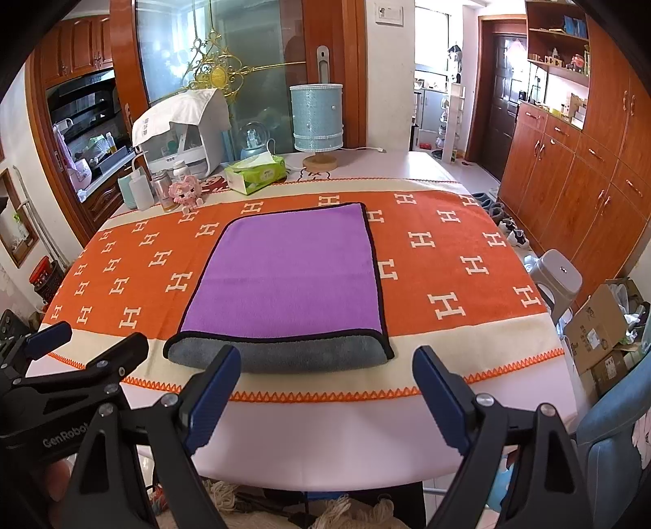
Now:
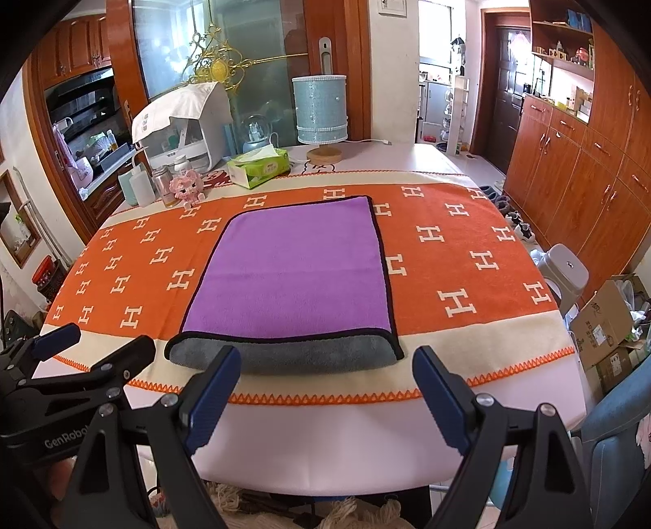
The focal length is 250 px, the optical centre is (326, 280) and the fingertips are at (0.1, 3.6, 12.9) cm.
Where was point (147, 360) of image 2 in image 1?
[141, 357]
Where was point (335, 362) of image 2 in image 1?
[327, 362]
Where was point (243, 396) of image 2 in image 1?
[239, 394]
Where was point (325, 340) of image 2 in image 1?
[318, 341]
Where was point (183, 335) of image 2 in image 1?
[181, 335]
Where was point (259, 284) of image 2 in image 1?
[255, 288]
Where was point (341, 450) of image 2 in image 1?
[337, 447]
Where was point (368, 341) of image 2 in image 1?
[359, 341]
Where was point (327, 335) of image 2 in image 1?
[320, 336]
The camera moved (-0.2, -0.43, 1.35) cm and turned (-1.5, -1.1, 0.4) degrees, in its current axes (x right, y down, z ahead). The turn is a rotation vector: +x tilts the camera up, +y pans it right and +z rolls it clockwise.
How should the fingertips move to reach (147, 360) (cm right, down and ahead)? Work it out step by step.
Match in image 1: (141, 357)
Lens distortion: too large to triangulate
Depth by eye ≈ 11.7 cm
Right of the camera ≈ -10.9 cm
Down from the camera ≈ 4.9 cm
From the fingertips = (right, down, depth) - fingertips = (-10.9, 4.9, 11.7) - (0.1, 3.6, 12.9) = (-11.0, 1.3, -1.2) cm
Between the fingers? no
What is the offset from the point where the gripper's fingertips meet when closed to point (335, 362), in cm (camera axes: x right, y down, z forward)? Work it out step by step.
Match in image 1: (327, 362)
Lens distortion: small
Without the rotation = (327, 362) rotated by (1.5, 1.1, -0.4) degrees = (332, 355)
Parallax in y = 355 - 362 = -7 px, too small to triangulate
Depth by eye ≈ 26.5 cm
Right of the camera ≈ 1.0 cm
Down from the camera ≈ 9.1 cm
From the fingertips = (right, down, depth) - fingertips = (1.0, 9.1, 26.5) - (0.1, 3.6, 12.9) = (0.9, 5.5, 13.6) cm
Between the fingers? no
